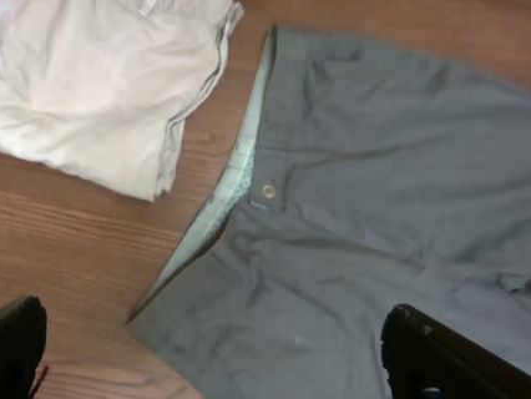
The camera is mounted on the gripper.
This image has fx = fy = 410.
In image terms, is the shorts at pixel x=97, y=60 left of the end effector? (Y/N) Y.
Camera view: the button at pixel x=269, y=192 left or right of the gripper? Right.
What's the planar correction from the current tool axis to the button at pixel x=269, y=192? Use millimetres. Right 62 millimetres, down 157 millimetres.
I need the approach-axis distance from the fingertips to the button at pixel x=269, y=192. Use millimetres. 350 millimetres.
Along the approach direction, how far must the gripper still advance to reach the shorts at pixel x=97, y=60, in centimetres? 39.3 centimetres.
